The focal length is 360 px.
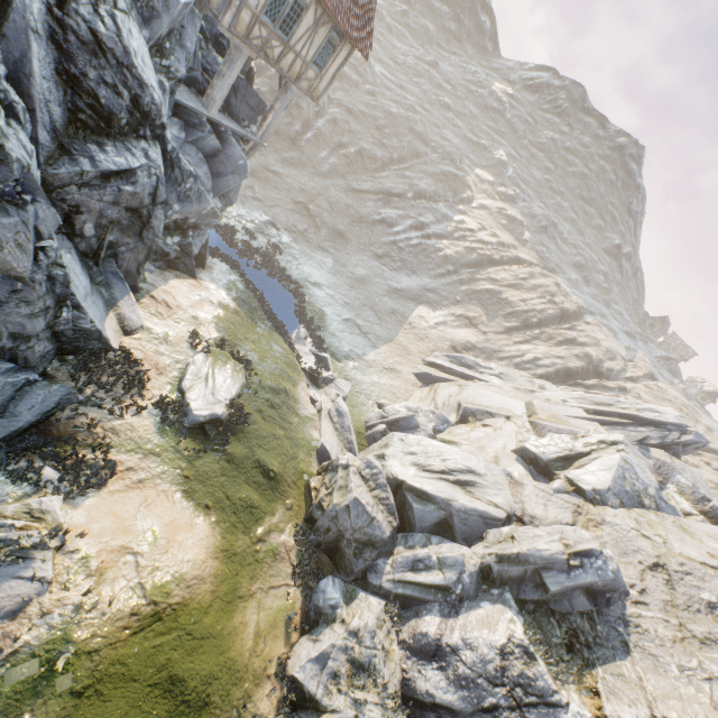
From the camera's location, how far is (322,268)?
97.5 feet

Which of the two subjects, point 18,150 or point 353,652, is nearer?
point 18,150

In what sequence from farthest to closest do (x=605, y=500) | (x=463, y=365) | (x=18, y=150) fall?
(x=463, y=365), (x=605, y=500), (x=18, y=150)

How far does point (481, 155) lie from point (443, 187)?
22252 mm

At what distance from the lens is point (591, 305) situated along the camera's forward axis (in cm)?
5384

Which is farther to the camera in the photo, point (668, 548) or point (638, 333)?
point (638, 333)

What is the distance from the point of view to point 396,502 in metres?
14.6

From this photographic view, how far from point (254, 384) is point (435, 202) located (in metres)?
39.7

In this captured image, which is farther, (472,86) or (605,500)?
(472,86)

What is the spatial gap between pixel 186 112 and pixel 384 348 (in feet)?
58.9

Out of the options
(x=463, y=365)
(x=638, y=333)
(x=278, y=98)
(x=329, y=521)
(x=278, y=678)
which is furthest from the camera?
(x=638, y=333)

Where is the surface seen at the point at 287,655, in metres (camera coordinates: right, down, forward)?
(-1.87, 7.81, 9.45)

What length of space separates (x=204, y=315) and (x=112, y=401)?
6255mm

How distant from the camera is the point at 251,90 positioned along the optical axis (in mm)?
17281

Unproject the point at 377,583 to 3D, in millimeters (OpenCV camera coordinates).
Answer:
(618, 7514, 11992)

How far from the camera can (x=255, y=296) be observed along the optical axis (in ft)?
68.7

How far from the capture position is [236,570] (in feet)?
32.0

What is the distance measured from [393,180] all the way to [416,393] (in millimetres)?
28706

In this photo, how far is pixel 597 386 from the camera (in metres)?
34.6

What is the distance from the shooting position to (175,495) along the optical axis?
9680mm

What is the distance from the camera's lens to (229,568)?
962cm

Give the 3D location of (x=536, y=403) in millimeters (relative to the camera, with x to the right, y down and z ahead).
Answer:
(12042, 3001, 24312)

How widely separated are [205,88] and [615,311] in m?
69.9
